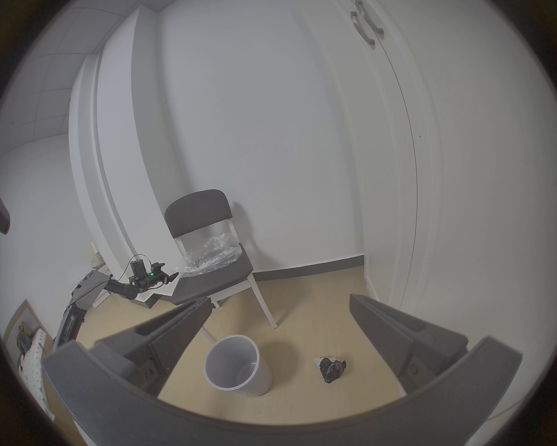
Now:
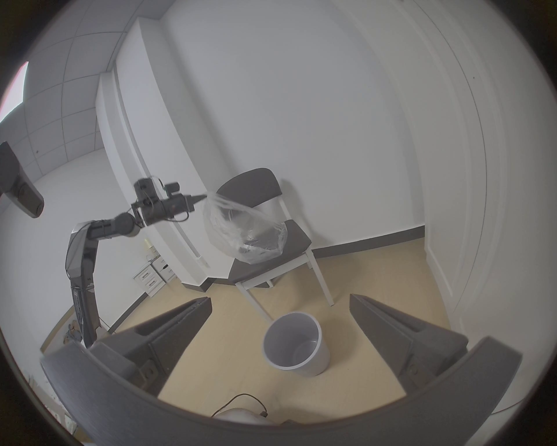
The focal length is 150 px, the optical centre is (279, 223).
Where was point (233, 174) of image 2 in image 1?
[187, 191]
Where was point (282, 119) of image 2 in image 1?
[242, 144]
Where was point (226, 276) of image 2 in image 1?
[171, 293]
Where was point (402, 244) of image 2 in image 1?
[345, 271]
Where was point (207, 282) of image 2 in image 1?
[153, 298]
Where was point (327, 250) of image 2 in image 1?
[275, 274]
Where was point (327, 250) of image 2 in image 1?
[275, 273]
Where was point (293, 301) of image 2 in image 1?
[238, 323]
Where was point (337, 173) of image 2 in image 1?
[287, 203]
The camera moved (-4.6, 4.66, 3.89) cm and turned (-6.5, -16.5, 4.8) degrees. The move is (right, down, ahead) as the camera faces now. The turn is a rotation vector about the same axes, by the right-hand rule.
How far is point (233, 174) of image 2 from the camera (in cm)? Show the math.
Match in image 1: (187, 191)
Lens distortion: too large to triangulate
Depth ≈ 105.7 cm
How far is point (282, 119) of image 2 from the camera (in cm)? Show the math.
Match in image 1: (242, 144)
Lens distortion: too large to triangulate
Depth ≈ 75.5 cm
